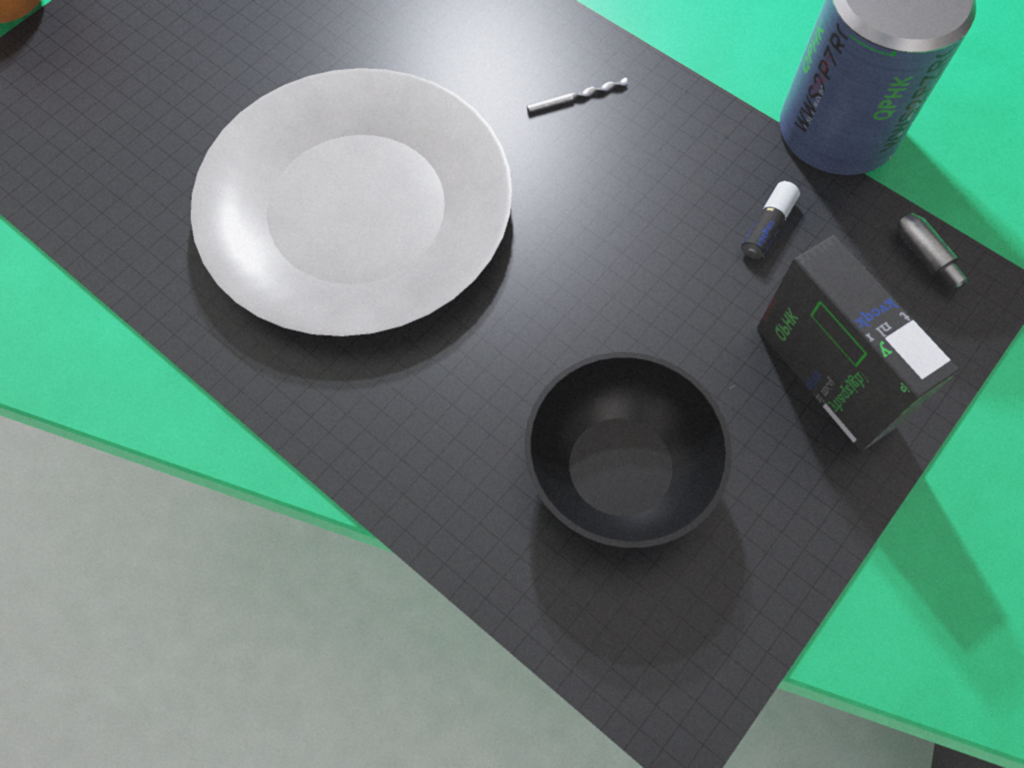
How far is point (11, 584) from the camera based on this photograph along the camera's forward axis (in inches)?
51.36

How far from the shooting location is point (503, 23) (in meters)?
0.600

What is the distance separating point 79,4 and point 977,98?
597mm

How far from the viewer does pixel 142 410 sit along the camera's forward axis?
49.2 centimetres

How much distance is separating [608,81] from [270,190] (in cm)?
22.6

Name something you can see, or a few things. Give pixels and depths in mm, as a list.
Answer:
- can (868,78): 473 mm
- plate (351,202): 539 mm

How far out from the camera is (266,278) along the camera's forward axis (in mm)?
510

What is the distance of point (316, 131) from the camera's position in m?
0.556

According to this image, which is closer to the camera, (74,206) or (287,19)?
(74,206)

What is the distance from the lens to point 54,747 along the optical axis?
1.217m

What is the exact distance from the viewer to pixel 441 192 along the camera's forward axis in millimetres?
541

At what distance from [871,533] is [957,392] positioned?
9.9 cm

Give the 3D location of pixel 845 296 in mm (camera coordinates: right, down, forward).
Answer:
(160, -42, 430)

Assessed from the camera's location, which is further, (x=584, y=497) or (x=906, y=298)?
(x=906, y=298)

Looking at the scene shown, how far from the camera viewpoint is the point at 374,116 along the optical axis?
0.559 metres

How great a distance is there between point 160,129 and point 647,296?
1.061 ft

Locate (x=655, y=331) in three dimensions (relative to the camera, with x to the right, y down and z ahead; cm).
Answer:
(8.1, -3.0, 50.8)

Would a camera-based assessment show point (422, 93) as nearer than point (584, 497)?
No
